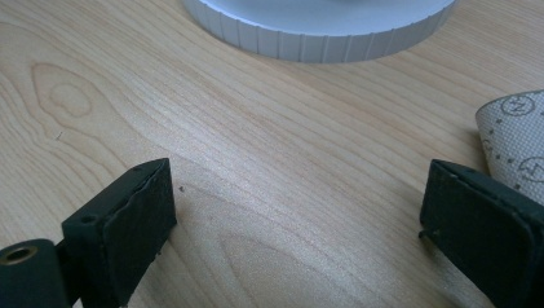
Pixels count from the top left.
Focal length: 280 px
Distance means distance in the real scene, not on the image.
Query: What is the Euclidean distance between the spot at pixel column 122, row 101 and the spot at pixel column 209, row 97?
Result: About 3.9 cm apart.
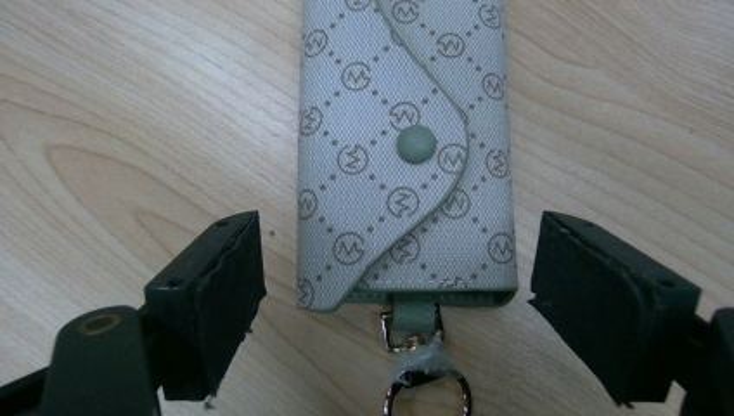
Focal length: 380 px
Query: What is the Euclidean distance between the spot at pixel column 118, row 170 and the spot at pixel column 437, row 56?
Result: About 11.1 cm apart.
